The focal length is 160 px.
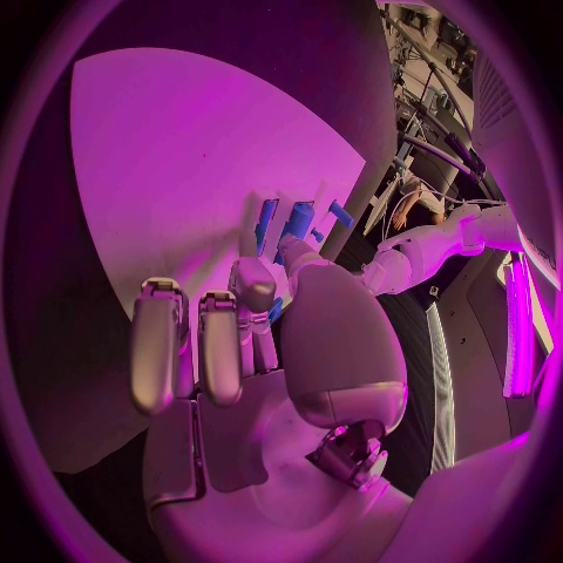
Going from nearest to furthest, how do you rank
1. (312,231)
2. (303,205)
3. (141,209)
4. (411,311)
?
1. (141,209)
2. (303,205)
3. (312,231)
4. (411,311)

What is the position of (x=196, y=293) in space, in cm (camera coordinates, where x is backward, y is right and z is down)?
(-13.9, -7.7, 1.0)

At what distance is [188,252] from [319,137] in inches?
5.76

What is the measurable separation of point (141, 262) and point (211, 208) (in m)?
0.06

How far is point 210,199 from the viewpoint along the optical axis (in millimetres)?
94

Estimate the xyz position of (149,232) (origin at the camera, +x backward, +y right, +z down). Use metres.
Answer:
(-0.073, -0.075, -0.023)

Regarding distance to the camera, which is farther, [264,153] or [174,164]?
[264,153]

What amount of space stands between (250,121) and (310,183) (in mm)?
106

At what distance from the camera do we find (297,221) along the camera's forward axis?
143mm

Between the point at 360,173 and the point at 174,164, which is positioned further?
the point at 360,173

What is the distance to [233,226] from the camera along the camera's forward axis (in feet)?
0.41

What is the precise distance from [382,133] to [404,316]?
2.16 meters

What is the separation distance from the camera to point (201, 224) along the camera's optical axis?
0.10 m

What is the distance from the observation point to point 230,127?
7.2 cm

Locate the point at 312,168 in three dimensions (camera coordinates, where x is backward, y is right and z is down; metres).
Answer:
(-0.152, 0.038, -0.098)

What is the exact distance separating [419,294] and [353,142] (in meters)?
3.19

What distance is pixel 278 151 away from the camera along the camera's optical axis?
0.11 metres

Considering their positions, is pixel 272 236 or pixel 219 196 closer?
pixel 219 196

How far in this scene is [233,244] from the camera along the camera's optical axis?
0.459 feet

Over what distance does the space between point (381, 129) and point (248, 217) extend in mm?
328

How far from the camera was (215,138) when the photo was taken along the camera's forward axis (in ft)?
0.23

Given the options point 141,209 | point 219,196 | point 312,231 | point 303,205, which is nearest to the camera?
point 141,209

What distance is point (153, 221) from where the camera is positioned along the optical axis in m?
0.07
